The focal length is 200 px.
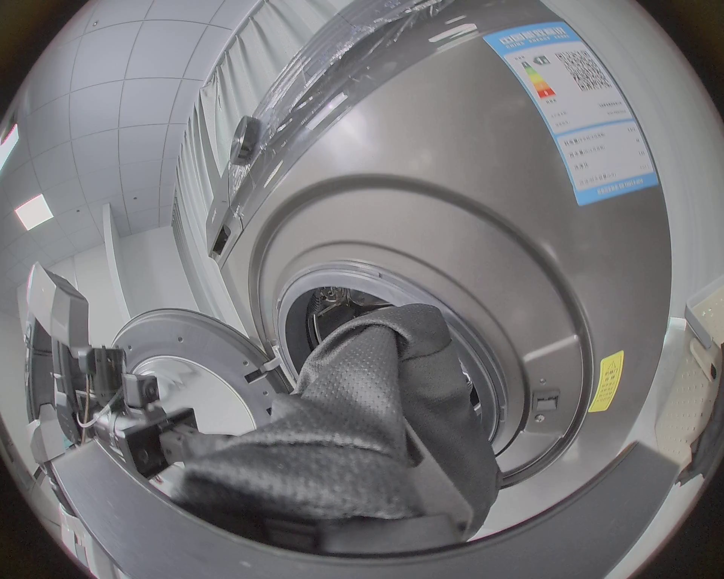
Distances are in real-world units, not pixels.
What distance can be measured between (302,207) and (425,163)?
0.395ft

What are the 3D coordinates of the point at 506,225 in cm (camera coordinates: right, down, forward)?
(7.8, -3.4, 8.9)

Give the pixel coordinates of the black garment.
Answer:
(363, 423)

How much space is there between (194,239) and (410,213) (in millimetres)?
2545

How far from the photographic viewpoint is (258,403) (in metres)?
0.30

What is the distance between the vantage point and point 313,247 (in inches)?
7.53

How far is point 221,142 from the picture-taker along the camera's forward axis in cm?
99.6

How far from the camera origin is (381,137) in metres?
0.10

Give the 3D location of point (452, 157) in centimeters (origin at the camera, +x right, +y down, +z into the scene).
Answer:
(5.0, -7.3, 9.0)

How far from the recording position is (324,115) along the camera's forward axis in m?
0.12

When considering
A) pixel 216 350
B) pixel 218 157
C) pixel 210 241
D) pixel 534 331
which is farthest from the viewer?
pixel 218 157

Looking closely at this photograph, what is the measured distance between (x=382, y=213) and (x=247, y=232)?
19.4cm

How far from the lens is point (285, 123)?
13.1 centimetres

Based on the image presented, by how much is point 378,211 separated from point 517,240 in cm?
9.2

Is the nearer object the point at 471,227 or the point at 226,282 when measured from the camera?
the point at 471,227

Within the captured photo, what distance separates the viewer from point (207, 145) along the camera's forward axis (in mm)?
1040

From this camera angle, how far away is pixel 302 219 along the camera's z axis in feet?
0.60

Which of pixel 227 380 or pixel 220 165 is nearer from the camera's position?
pixel 227 380
